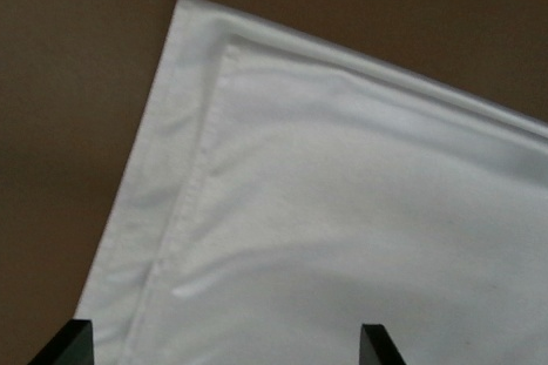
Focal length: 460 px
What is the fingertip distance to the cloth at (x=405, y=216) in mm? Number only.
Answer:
204
